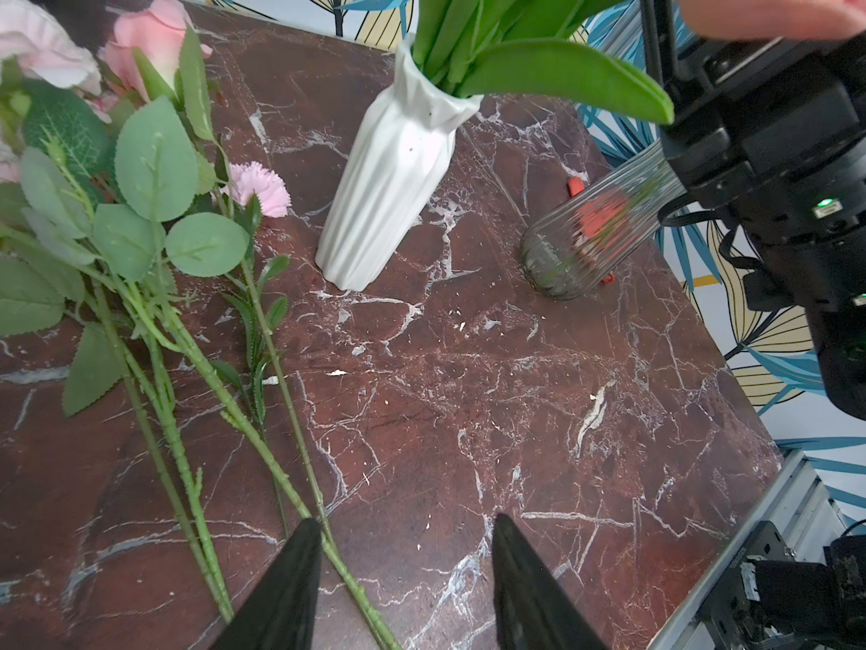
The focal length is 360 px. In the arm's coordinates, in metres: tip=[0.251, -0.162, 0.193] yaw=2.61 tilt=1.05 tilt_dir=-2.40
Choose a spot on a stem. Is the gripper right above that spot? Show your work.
Stem: pixel (100, 307)
Going straight down, the gripper lands at: (278, 535)
Error right in the image ~ -0.123 m
Error up in the image ~ 0.107 m
Image right, in the arm's axes = (cos(yaw), sin(yaw)) = (cos(2.61), sin(2.61)) = (-0.862, 0.507)
Image up, in the arm's axes = (-sin(yaw), cos(yaw)) = (-0.507, -0.862)
Move = error right * image right + error up * image up = -0.123 * (-0.862, 0.507) + 0.107 * (-0.507, -0.862) = (0.052, -0.155) m
New position = tip + move = (0.251, -0.162) + (0.052, -0.155) = (0.303, -0.317) m
Distance to move = sqrt(0.052**2 + (-0.155)**2) = 0.163 m
Lined up (within 0.02 m)? 0.163 >= 0.02, so no
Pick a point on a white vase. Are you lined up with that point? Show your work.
White vase: pixel (400, 156)
Going straight down, the gripper lands at: (278, 535)
Error right in the image ~ 0.012 m
Error up in the image ~ 0.179 m
Image right, in the arm's axes = (cos(yaw), sin(yaw)) = (cos(2.61), sin(2.61)) = (-0.862, 0.507)
Image up, in the arm's axes = (-sin(yaw), cos(yaw)) = (-0.507, -0.862)
Move = error right * image right + error up * image up = 0.012 * (-0.862, 0.507) + 0.179 * (-0.507, -0.862) = (-0.101, -0.148) m
New position = tip + move = (0.251, -0.162) + (-0.101, -0.148) = (0.150, -0.310) m
Distance to move = sqrt((-0.101)**2 + (-0.148)**2) = 0.179 m
Lined up (within 0.02 m)? 0.179 >= 0.02, so no
